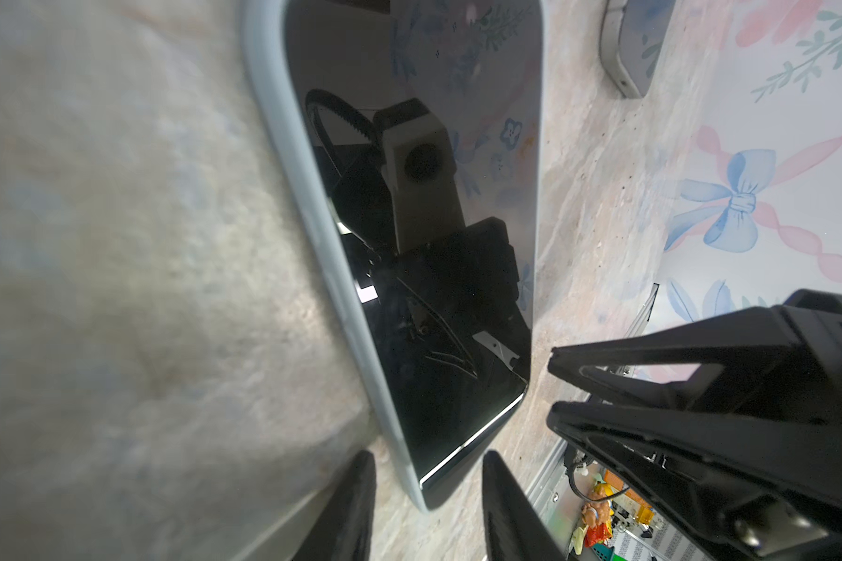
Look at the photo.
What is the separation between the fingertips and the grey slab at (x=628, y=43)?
7.2 inches

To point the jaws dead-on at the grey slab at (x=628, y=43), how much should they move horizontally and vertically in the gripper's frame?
right by 3.6 inches; up by 4.6 inches

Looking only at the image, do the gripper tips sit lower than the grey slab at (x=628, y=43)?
yes

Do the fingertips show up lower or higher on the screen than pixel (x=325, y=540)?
higher

